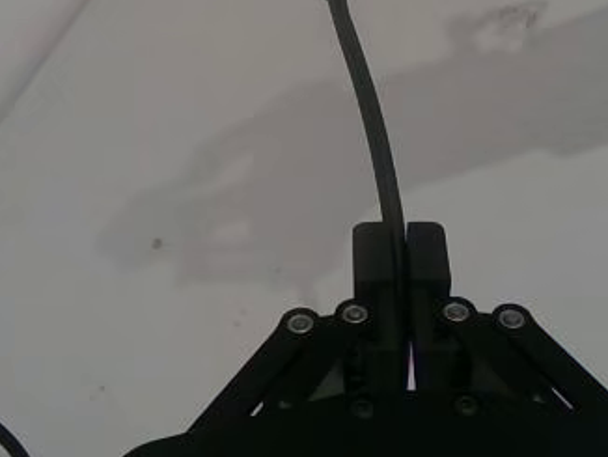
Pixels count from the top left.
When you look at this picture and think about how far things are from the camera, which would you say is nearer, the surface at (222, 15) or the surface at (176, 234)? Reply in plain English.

The surface at (176, 234) is nearer.

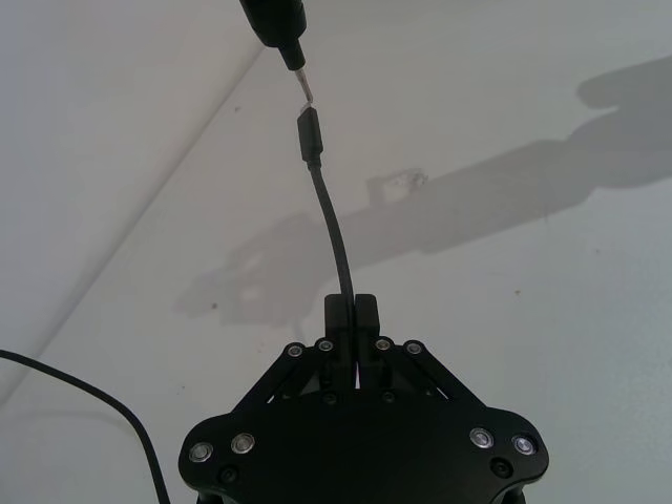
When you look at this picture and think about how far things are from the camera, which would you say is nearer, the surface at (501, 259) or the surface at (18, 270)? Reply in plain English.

The surface at (501, 259) is nearer.

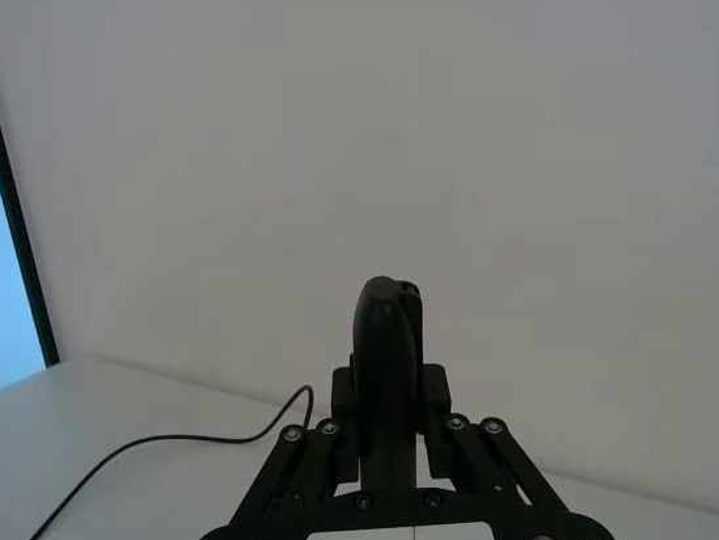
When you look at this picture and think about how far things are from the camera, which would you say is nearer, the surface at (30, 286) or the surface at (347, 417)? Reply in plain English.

The surface at (347, 417) is nearer.

